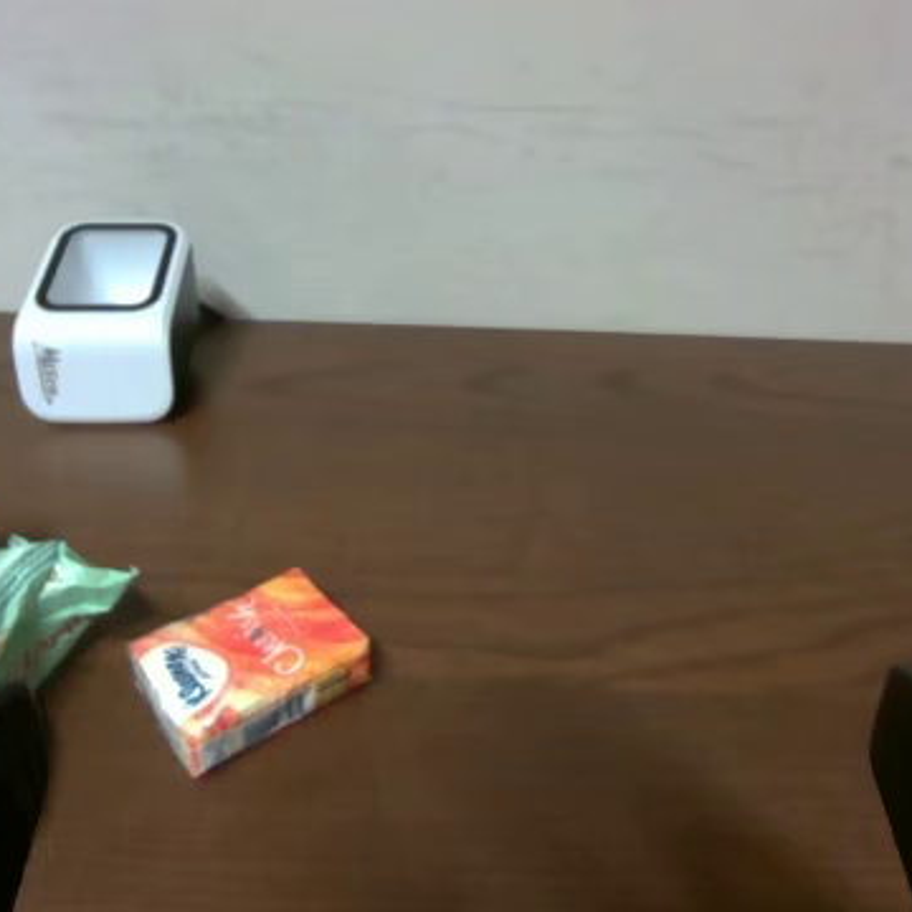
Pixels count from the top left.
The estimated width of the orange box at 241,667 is 2.9 inches.
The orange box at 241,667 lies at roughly 11.2 inches from the camera.
